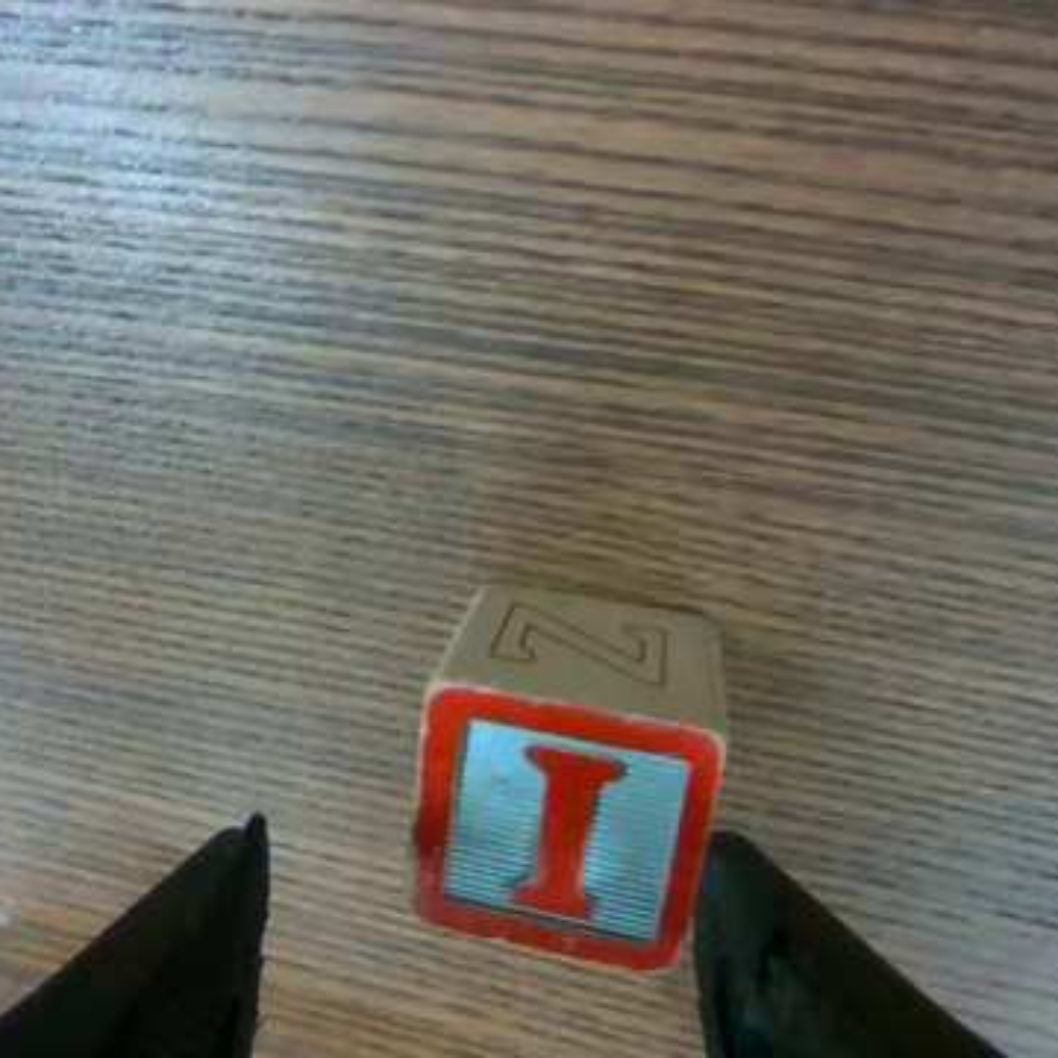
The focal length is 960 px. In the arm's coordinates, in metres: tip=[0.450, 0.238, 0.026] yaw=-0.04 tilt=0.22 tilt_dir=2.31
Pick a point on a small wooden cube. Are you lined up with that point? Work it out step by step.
Small wooden cube: pixel (571, 739)
Going straight down, the gripper lands at: (487, 850)
Gap right in the image ≈ 0.008 m
Gap up in the image ≈ 0.013 m
Image right, in the arm's axes = (cos(yaw), sin(yaw)) = (cos(-0.04), sin(-0.04)) = (0.999, -0.040)
Image up, in the arm's axes = (-sin(yaw), cos(yaw)) = (0.040, 0.999)
Move = gap right × image right + gap up × image up = 0.008 × (0.999, -0.040) + 0.013 × (0.040, 0.999) = (0.009, 0.013) m
Target = tip + move = (0.450, 0.238) + (0.009, 0.013) = (0.459, 0.251) m
Distance to move = √(0.009² + 0.013²) = 0.016 m
Lined up (within 0.02 m)? 0.016 < 0.02, so yes
